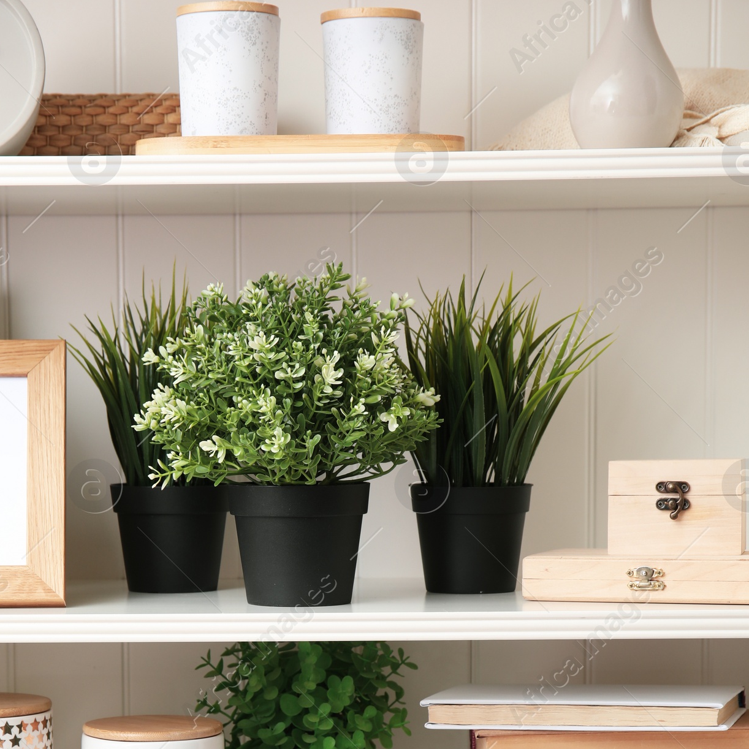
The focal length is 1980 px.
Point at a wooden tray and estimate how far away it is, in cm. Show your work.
Pixel: (307, 143)
Endpoints: (136, 146), (463, 143)
Size in pixels = √((463 − 136)² + (146 − 143)²) = 327 px
Actual size ≈ 21.6 cm
Distance from the camera = focal length × actual size / size in pixels = 1980 × 21.6 / 327 = 130.8 cm
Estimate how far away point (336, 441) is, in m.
1.30
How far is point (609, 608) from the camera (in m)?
1.32
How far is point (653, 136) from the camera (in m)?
1.32
